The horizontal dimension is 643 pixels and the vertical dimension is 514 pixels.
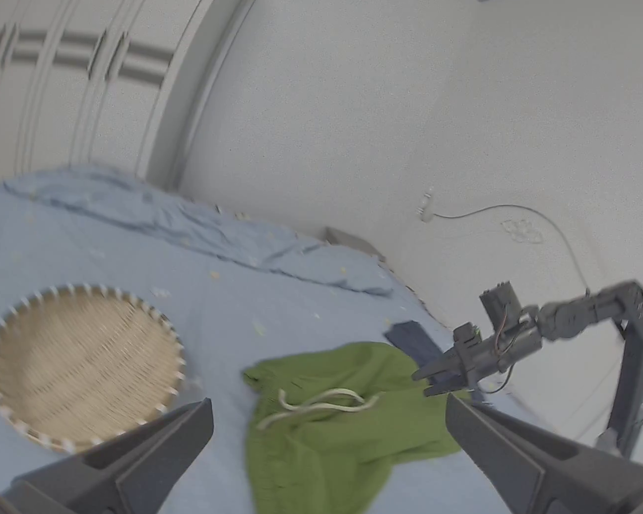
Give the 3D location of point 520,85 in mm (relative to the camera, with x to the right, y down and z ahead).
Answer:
(1068, -962, 1031)

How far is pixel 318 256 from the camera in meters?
1.05

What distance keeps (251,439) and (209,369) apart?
15.6 cm

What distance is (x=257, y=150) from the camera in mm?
1679

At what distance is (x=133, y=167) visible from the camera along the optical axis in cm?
108.1

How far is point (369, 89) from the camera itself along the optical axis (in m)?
1.69

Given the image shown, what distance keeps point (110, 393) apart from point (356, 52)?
7.048ft

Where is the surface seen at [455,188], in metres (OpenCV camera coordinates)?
(0.761, -0.402, 1.351)

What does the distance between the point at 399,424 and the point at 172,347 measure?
1.270 ft

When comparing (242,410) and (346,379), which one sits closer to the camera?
(242,410)

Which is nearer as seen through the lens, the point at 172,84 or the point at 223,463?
the point at 223,463

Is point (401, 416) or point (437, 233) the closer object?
point (401, 416)

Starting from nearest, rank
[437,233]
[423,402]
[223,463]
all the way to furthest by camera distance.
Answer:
[223,463]
[423,402]
[437,233]

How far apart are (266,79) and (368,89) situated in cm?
72.3

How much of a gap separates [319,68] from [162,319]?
1843 millimetres

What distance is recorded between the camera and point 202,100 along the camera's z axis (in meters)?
1.44

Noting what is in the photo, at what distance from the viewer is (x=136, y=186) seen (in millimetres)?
886

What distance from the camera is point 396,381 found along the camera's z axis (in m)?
0.52

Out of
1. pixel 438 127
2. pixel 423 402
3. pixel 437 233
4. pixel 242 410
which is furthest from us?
pixel 438 127

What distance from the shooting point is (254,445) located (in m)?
0.29

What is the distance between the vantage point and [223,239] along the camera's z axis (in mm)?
846

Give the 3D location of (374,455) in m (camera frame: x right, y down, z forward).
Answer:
(0.085, 0.322, 0.345)

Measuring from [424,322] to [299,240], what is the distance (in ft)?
2.12
